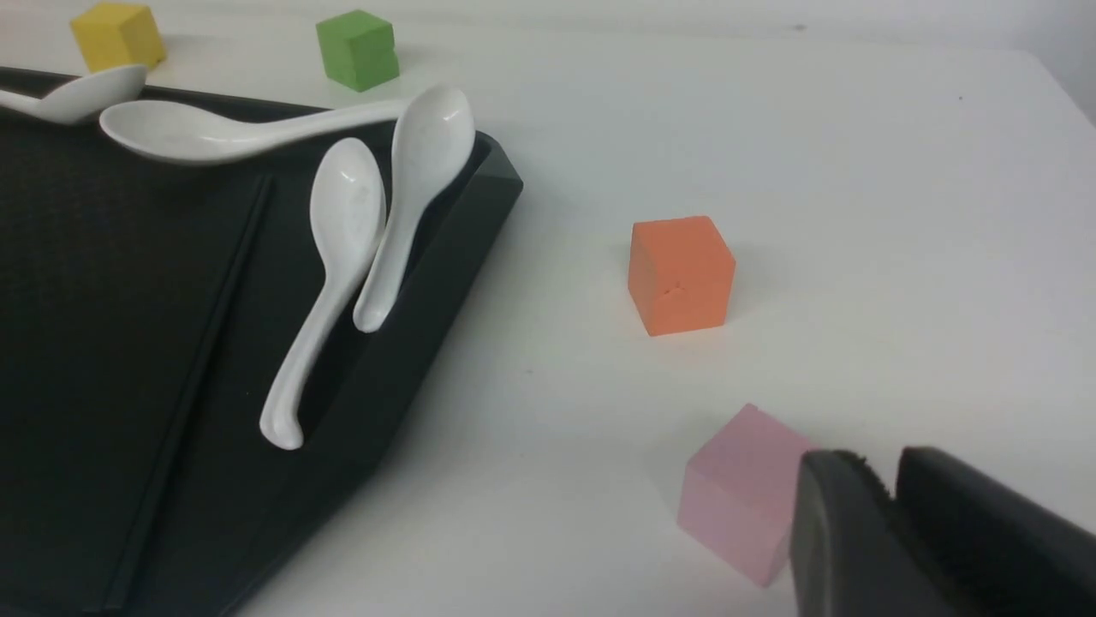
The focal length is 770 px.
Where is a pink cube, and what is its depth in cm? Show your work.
Position in the image: (741, 494)
Edge pixels: (713, 551), (789, 428)
Apparent size = sqrt((789 - 713)^2 + (551 - 428)^2) = 145 px
Physical size: about 4.5 cm
Depth = focal length * physical size / apparent size = 770 * 4.5 / 145 = 23.9 cm
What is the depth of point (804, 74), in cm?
48.4
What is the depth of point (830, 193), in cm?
39.0
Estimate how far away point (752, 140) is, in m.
0.429
